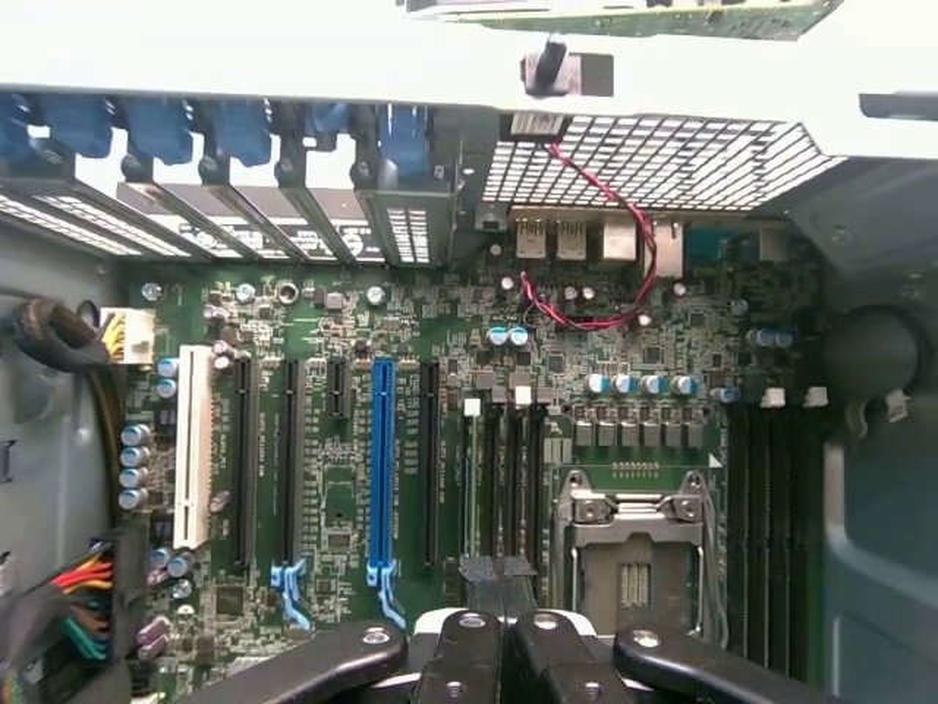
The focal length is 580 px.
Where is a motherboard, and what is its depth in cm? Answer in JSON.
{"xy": [346, 436], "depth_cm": 26.3}
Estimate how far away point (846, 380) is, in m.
0.260
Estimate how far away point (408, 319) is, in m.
0.266
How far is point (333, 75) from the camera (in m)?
0.115
